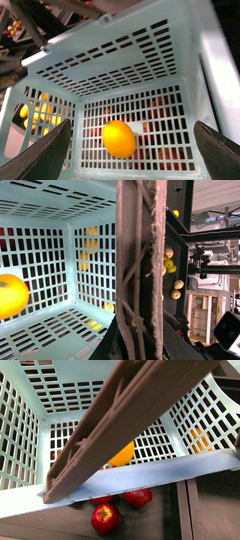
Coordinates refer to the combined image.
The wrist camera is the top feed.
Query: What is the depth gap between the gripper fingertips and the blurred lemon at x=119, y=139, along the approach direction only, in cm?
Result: The blurred lemon at x=119, y=139 is 14.7 centimetres ahead.
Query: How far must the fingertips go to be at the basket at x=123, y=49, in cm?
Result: 19.3 centimetres away.
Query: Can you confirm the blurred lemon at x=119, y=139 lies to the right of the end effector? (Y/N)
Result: N
